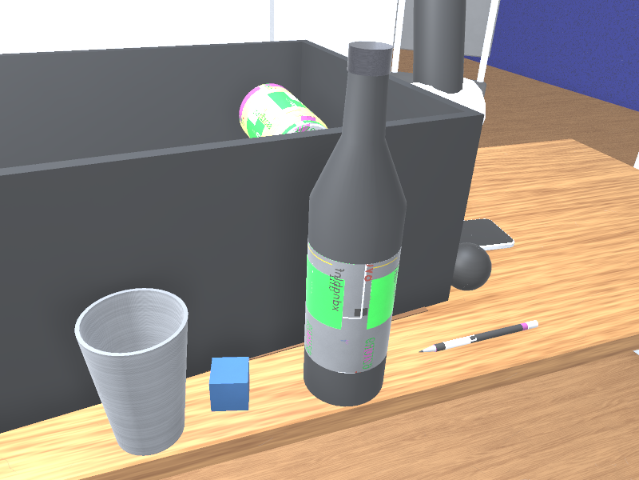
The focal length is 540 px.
Q: What distance separates the bottle at x=354, y=243 from the camera (centimeters)? Answer in a sentence.
A: I'd estimate 40.0 centimetres.
Q: Give the 3D distance separating the cup at x=141, y=376 and the pen at x=481, y=337. Give it in centimeters. Tell me briefly.
A: Best guess: 34.7 centimetres.
Q: How far does the pen at x=481, y=337 lie from the point of view of this shot (centimeters)? Answer in a sentence.
A: It's roughly 56.4 centimetres from the lens.
Q: What depth would a depth sensor at the camera report for the cup at x=141, y=376 (centimeters)? Tell me briefly.
A: Somewhere near 37.9 centimetres.
Q: Camera-to-surface at x=482, y=162 range (centimeters)? Tell me briefly.
A: Roughly 101.9 centimetres.
Q: Hey, which is nearer the camera, the block at x=229, y=384 or the surface at x=198, y=142? Answer in a sentence.
A: That would be the block at x=229, y=384.
Q: If you measured from the camera, would the surface at x=456, y=7 or the surface at x=588, y=427 be closer? Tell me briefly.
A: the surface at x=456, y=7
